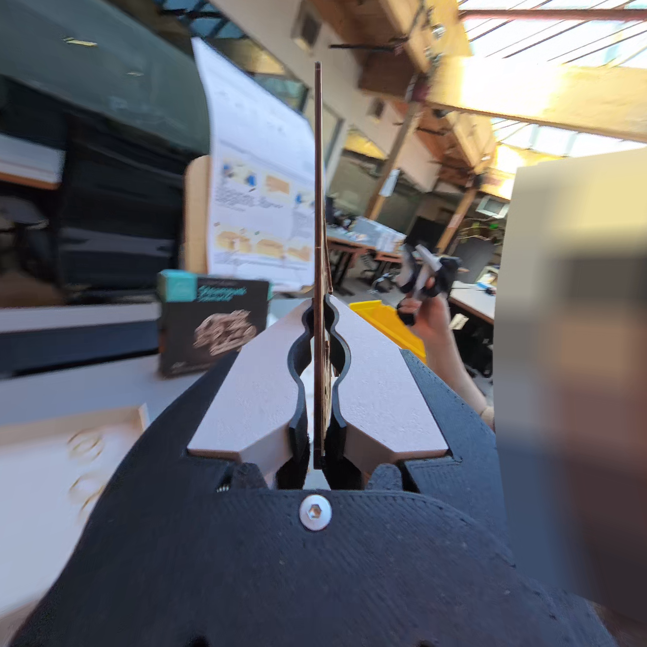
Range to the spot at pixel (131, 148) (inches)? 37.4 inches
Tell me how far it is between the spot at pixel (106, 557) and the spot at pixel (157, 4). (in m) 4.711 meters
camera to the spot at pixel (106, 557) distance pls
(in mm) 48 millimeters
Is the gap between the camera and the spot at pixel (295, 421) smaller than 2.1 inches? no
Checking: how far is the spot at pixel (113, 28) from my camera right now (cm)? 268.6 centimeters
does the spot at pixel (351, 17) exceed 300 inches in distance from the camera no
